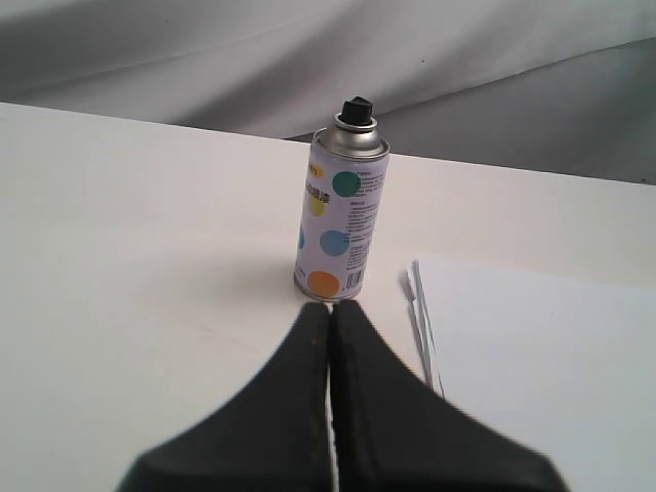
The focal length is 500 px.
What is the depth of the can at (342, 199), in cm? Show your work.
Physical size ~ 5.7 cm
Edge pixels: (305, 192), (378, 206)
Size in pixels = sqrt((378 - 305)**2 + (206 - 192)**2) = 74 px
Depth = focal length * physical size / size in pixels = 500 * 5.7 / 74 = 38.5 cm
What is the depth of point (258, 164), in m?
0.617
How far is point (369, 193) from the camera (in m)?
0.370
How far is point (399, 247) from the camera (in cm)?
49.7
